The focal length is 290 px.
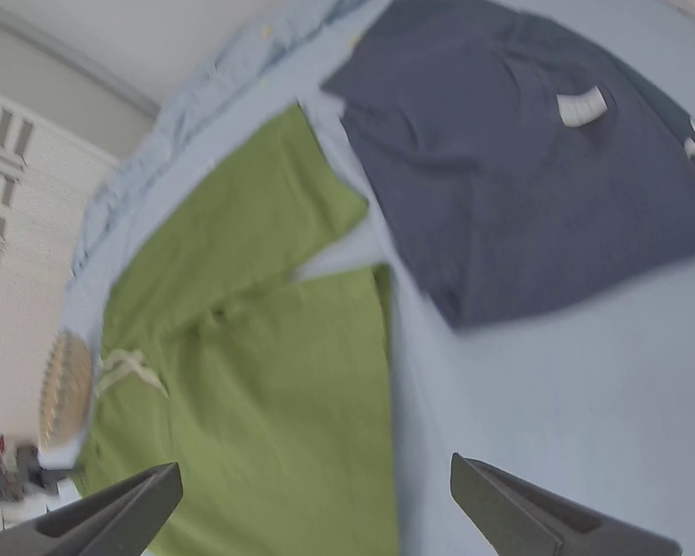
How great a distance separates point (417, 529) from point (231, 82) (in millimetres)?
777

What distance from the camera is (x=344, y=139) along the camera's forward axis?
30.1 centimetres

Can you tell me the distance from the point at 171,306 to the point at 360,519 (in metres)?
0.288

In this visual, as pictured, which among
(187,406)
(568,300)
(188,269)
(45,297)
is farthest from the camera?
(45,297)

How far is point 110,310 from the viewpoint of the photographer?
1.432 ft

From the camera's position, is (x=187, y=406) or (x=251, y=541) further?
(x=187, y=406)

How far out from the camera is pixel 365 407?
159 millimetres

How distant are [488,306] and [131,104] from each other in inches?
77.45

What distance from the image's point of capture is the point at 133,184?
70.4 centimetres

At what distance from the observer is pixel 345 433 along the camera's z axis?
0.514 ft

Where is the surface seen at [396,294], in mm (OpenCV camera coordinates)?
(33, 10, 194)

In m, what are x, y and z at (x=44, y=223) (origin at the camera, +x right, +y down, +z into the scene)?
(-1.753, -0.405, 1.178)

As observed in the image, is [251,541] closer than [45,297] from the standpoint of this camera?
Yes

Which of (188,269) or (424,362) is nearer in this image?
(424,362)

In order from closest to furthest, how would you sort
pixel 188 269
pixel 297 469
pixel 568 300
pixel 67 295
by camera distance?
pixel 568 300 → pixel 297 469 → pixel 188 269 → pixel 67 295

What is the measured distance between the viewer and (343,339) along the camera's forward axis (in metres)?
0.188

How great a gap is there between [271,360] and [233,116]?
1.718 ft

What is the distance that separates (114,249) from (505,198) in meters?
0.849

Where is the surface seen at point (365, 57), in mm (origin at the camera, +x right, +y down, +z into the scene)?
(30, -284, 337)

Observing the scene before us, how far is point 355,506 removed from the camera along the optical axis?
13.5cm

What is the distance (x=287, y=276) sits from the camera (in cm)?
24.7

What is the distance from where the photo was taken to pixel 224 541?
15.6 cm

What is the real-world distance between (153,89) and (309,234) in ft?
5.841
